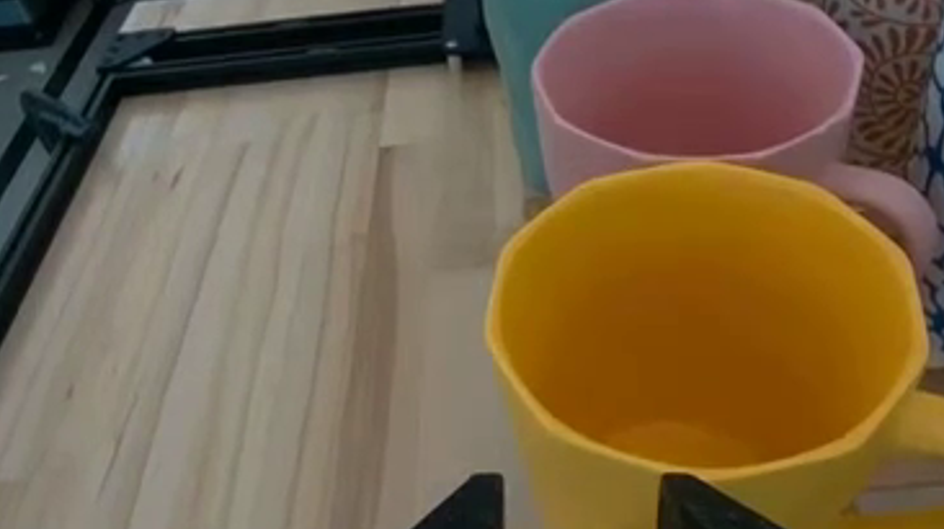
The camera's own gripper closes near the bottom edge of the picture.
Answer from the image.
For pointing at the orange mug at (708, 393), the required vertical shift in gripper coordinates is down.
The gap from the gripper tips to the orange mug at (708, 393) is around 138 mm.
